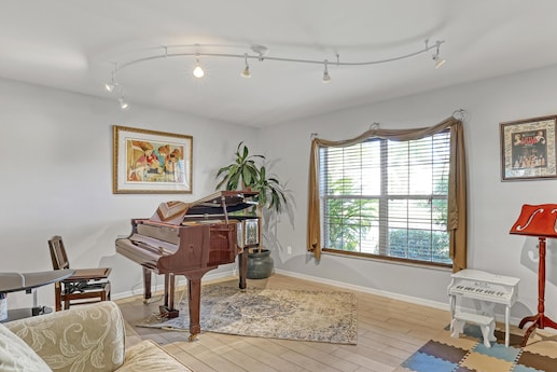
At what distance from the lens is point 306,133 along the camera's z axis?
520cm

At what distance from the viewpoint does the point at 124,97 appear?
13.8ft

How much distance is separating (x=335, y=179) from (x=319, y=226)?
74cm

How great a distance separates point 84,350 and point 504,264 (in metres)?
3.67

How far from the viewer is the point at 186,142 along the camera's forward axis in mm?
4972

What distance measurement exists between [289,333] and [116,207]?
8.84 feet

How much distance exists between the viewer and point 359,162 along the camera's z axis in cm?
462

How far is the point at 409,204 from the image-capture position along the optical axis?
4119 millimetres

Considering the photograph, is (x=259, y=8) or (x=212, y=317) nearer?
(x=259, y=8)

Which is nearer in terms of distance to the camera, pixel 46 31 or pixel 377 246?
pixel 46 31

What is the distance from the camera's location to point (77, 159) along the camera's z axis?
4.03 m

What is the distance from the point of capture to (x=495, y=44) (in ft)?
8.88

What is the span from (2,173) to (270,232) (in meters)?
3.60

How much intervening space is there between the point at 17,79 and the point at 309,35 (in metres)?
3.12

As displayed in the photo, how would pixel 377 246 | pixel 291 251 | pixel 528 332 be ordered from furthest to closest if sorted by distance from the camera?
1. pixel 291 251
2. pixel 377 246
3. pixel 528 332

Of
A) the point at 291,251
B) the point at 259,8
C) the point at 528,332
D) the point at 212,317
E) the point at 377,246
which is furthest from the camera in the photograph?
the point at 291,251

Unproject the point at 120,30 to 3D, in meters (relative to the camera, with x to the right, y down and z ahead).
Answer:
(-1.17, -1.14, 2.56)

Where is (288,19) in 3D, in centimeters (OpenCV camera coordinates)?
(7, -116, 239)

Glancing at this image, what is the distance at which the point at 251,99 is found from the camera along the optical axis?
4307 millimetres

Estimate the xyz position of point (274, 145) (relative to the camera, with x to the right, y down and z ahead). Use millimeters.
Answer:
(-68, -684, 5706)

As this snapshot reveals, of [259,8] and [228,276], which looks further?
[228,276]

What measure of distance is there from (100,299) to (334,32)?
3.14 metres

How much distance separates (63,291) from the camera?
11.5 feet
